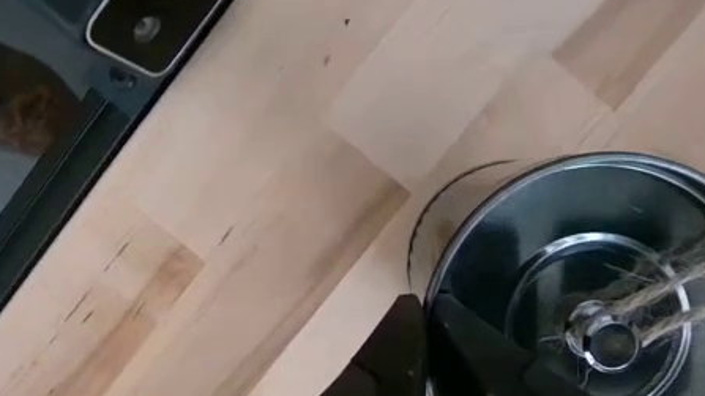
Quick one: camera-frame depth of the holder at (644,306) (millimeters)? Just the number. 116
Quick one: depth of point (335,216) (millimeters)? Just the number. 158
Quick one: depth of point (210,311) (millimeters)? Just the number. 164
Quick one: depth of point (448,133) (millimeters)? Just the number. 152
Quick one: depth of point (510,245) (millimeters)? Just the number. 117
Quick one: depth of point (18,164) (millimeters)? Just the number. 160
